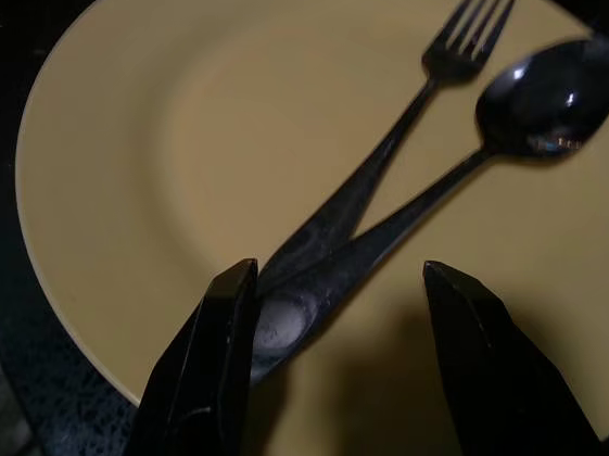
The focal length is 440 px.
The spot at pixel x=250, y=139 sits 151 millimetres from the camera.
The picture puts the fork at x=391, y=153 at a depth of 146 millimetres.
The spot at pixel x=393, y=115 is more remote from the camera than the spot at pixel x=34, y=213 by 42 millimetres.
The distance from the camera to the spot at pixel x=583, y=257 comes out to 134 millimetres.
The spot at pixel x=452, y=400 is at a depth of 91 millimetres.
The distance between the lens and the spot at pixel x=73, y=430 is 122 millimetres.
